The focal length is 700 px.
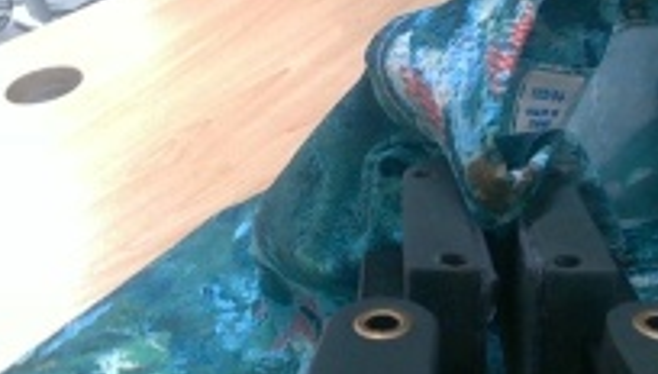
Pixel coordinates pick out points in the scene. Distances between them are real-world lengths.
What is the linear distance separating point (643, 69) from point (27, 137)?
387 millimetres

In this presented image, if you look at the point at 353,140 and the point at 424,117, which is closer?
the point at 424,117

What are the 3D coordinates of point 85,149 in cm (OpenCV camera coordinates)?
(-13.9, -2.2, 42.6)

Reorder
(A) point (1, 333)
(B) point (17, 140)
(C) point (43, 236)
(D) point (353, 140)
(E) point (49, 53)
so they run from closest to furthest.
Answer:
1. (D) point (353, 140)
2. (A) point (1, 333)
3. (C) point (43, 236)
4. (B) point (17, 140)
5. (E) point (49, 53)

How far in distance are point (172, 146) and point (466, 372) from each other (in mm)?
357

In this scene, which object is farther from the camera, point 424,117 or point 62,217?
point 62,217

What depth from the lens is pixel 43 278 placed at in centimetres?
34.4

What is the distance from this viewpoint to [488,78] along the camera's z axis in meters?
0.100

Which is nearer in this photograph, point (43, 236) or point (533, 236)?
point (533, 236)

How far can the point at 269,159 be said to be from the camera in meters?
0.396

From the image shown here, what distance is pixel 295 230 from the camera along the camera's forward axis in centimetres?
14.6

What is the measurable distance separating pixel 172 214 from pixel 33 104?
0.547ft

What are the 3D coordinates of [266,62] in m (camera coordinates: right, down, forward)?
(-0.041, -0.085, 0.487)

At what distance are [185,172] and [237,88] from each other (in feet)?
0.289

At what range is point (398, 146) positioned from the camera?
0.134 metres

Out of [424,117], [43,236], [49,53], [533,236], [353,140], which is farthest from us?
[49,53]

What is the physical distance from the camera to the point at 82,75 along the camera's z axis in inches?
19.73

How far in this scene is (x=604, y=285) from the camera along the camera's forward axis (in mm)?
75

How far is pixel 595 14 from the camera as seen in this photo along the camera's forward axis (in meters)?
0.121

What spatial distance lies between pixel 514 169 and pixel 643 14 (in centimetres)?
7.5

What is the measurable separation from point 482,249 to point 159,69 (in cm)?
44.0

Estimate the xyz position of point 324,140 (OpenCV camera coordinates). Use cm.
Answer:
(0.0, -1.0, 14.7)

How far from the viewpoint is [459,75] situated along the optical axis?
0.104m
